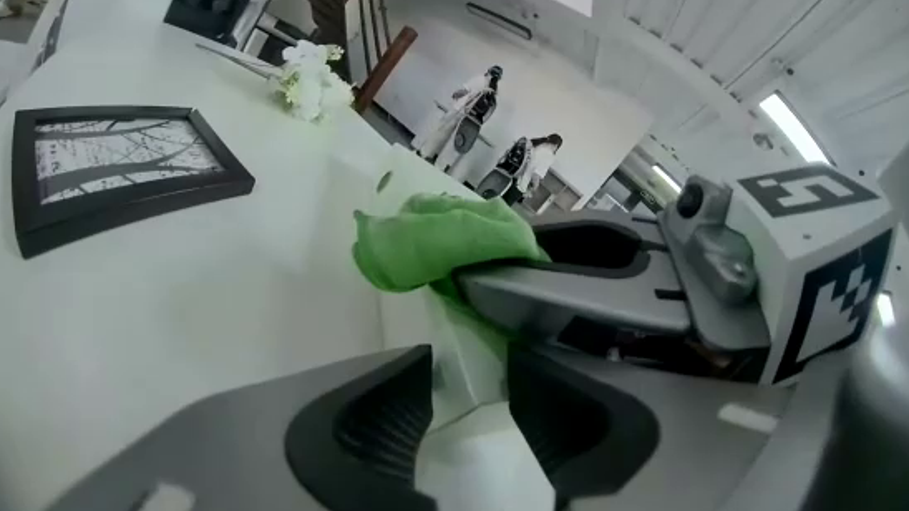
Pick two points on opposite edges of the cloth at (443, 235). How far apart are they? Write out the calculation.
Physical size ≈ 8.1 cm
Opposite edges: (352, 255), (524, 219)
Apparent size = sqrt((524 - 352)^2 + (255 - 219)^2) = 176 px
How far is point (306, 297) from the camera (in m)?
0.129
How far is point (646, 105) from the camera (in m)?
2.854
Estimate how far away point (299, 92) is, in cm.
28.9
